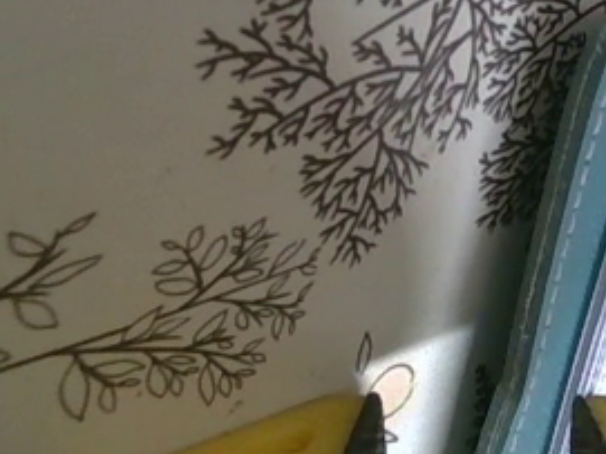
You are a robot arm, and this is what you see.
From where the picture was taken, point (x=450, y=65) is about 82 mm away.
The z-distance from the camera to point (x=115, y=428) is 77 mm.
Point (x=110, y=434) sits 77 mm from the camera.
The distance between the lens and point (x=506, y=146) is 93 mm.
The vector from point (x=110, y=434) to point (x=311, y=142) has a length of 29 mm.
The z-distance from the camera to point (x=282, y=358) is 86 mm.
